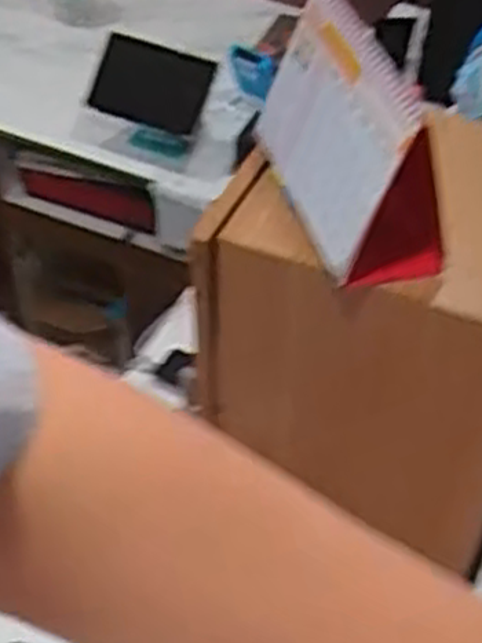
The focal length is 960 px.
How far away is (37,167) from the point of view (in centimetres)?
218.3

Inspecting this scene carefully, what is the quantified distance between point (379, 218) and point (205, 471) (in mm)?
531

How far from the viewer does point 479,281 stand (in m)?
0.867

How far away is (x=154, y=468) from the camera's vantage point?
0.279m

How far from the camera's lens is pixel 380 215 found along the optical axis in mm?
785

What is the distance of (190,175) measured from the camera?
83.61 inches

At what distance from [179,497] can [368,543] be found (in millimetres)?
64

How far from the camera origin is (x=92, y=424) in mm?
273

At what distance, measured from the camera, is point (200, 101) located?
226.5cm

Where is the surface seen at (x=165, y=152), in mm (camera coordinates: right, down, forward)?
(-166, -374, 2235)

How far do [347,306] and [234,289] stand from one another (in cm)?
10.6

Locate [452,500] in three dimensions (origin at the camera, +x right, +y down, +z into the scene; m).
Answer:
(0.195, 0.165, 0.869)

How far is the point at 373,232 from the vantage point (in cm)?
79.3

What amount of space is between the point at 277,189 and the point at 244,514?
0.656 meters

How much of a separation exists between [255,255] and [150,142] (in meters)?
1.462

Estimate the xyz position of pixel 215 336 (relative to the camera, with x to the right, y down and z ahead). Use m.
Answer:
(-0.023, 0.015, 0.892)

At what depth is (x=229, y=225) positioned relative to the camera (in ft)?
2.913

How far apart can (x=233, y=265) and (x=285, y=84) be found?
181 millimetres
